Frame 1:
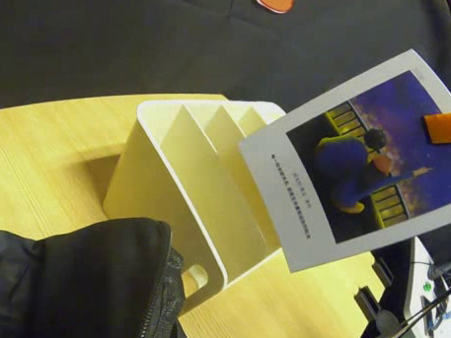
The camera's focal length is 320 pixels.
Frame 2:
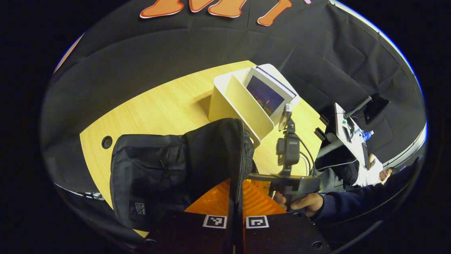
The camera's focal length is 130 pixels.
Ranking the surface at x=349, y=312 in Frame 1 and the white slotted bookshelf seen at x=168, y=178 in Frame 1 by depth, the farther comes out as the surface at x=349, y=312 in Frame 1.
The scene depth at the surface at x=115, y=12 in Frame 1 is 0.462 m.
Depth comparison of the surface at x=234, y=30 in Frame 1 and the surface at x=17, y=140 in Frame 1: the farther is the surface at x=234, y=30 in Frame 1.
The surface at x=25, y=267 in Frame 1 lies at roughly 0.262 m from the camera.
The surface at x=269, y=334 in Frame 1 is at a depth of 0.454 m.
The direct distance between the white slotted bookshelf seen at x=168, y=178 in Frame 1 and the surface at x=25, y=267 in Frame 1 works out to 0.189 m.
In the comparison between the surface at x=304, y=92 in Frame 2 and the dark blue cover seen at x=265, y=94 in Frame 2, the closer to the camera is the dark blue cover seen at x=265, y=94 in Frame 2.
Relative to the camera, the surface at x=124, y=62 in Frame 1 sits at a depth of 0.603 m.
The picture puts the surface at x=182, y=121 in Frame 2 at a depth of 0.466 m.
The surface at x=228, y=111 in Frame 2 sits 0.363 m from the camera.
